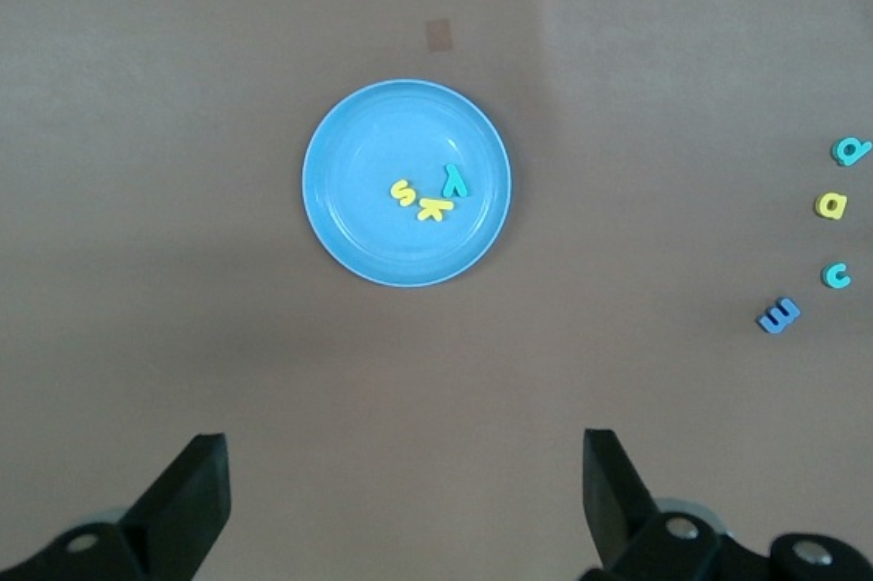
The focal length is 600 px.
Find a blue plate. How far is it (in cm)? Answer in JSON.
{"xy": [399, 130], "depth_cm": 58.2}
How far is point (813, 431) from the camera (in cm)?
62.5
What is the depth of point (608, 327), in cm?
61.3
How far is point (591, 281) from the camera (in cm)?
60.6
